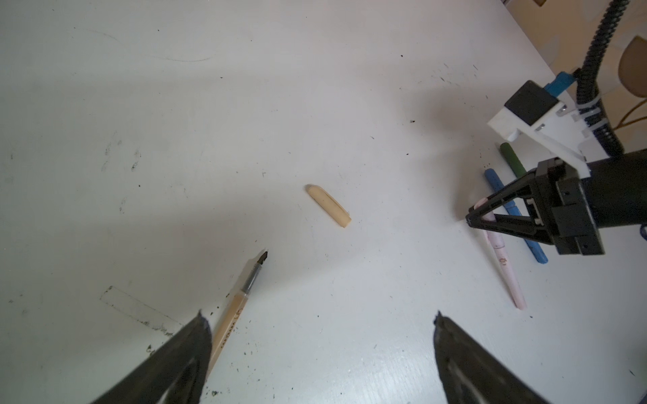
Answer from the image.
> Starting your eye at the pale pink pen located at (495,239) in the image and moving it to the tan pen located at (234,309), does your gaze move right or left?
left
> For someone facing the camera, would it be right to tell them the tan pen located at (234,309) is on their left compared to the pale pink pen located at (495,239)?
no
